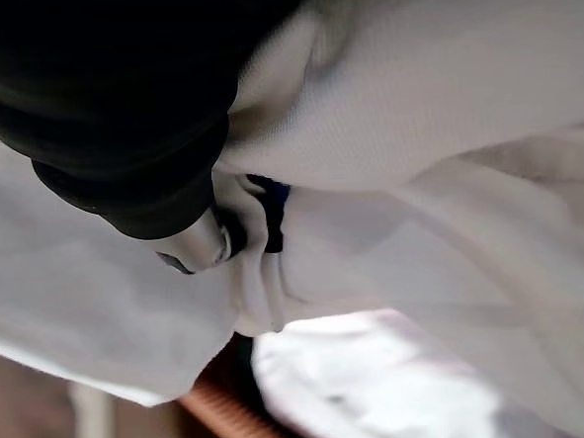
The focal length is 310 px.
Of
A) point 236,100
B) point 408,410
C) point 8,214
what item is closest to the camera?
point 236,100

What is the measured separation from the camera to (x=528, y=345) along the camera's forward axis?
11.3 cm

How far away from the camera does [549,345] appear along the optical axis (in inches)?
4.35

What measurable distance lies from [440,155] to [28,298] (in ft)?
0.426

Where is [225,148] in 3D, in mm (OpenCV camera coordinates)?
(-16, -17, 75)

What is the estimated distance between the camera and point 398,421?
23.8 cm

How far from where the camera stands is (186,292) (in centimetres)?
11.5

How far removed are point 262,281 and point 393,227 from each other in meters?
0.053

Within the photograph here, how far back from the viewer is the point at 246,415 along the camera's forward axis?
286 millimetres

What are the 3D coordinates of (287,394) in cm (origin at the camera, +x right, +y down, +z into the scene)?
(-0.5, 16.9, 29.3)

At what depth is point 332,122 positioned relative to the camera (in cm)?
6.8

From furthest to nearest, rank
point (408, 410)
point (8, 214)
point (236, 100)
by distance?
point (408, 410) > point (8, 214) > point (236, 100)

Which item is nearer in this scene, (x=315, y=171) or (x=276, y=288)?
(x=315, y=171)

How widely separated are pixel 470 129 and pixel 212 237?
6.9 cm

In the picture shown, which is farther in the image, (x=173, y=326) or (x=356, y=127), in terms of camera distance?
(x=173, y=326)

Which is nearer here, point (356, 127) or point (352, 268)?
point (356, 127)

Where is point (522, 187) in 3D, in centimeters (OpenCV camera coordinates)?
(7.2, -1.0, 10.4)

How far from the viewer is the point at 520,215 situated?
103 millimetres

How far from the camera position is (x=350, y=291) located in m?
0.117

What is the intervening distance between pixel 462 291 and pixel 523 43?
0.256 feet

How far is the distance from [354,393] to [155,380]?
0.651ft

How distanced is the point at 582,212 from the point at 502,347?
5.2 cm

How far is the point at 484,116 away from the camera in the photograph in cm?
7.0
